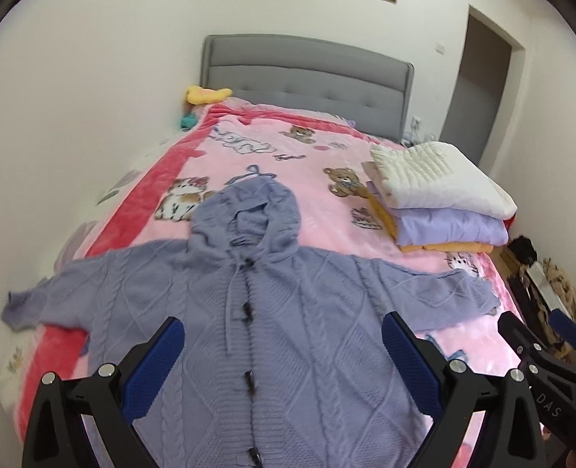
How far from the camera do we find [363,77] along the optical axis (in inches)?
57.12

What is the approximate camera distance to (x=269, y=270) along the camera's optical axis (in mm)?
473

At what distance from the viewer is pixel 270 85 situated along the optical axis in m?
1.490

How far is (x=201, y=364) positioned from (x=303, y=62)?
71.37 inches

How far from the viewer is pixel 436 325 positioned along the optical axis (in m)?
0.419

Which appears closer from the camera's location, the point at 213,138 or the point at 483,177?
the point at 483,177

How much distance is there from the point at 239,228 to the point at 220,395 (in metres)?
0.375

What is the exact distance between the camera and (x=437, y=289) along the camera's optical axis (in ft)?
1.599

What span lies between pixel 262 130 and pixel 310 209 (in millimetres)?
732

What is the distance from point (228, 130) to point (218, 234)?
33.40 inches

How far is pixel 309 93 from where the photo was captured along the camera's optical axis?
4.976ft

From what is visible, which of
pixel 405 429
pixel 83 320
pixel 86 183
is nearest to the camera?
pixel 405 429

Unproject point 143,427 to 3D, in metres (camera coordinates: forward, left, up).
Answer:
(0.219, 0.212, -0.276)

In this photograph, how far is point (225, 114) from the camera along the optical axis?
1.270 metres

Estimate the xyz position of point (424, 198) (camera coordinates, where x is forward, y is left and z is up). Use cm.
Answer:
(52.7, -33.4, 9.3)

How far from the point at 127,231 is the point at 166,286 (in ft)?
0.825

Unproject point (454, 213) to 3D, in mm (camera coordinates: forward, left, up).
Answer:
(561, -463, 65)

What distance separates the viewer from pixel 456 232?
22.25 inches

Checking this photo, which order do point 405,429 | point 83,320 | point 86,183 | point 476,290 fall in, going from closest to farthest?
1. point 405,429
2. point 83,320
3. point 476,290
4. point 86,183

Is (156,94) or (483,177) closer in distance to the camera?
(483,177)

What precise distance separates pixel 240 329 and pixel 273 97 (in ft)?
5.275

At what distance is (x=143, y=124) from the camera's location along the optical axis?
930 millimetres

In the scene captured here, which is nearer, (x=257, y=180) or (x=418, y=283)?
(x=418, y=283)
